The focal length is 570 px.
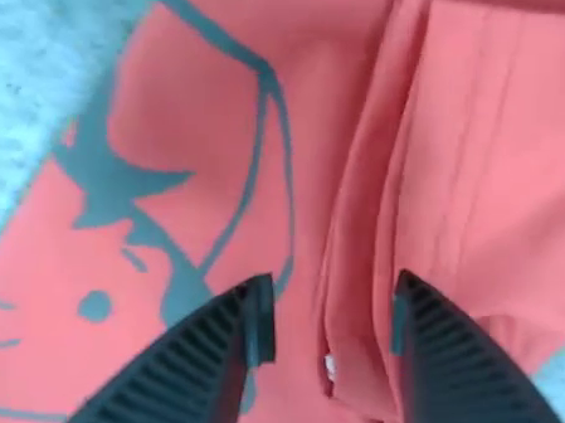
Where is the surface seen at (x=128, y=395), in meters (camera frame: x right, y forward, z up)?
(-0.025, 0.094, -0.030)

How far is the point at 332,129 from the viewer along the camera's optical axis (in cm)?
14.6

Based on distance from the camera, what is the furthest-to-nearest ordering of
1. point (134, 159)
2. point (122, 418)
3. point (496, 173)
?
point (134, 159) > point (496, 173) > point (122, 418)

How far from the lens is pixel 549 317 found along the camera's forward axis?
0.14 metres

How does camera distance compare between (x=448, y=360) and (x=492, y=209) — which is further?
(x=492, y=209)

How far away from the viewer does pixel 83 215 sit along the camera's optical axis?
15.9 centimetres

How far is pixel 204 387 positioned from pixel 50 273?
8.6 cm

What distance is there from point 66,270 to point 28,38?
6.3 centimetres

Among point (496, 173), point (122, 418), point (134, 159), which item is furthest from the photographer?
point (134, 159)

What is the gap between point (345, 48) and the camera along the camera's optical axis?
14.3 centimetres

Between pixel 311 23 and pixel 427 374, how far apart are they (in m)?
0.09

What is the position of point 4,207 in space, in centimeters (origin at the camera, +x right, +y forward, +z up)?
(-7.9, 16.5, 0.1)

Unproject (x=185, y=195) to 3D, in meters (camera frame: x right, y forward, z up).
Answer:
(-0.026, 0.154, 0.004)

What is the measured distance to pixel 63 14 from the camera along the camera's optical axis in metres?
0.15

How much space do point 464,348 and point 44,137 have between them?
12.2cm

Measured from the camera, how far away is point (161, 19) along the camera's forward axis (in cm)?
14.3

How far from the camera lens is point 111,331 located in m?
0.17

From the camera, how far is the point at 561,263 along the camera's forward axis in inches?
5.40

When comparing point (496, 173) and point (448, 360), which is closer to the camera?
point (448, 360)

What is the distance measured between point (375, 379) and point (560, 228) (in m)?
0.06

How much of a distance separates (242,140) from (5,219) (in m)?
0.07

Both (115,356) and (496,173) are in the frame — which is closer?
(496,173)

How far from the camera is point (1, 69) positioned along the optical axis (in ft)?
0.51
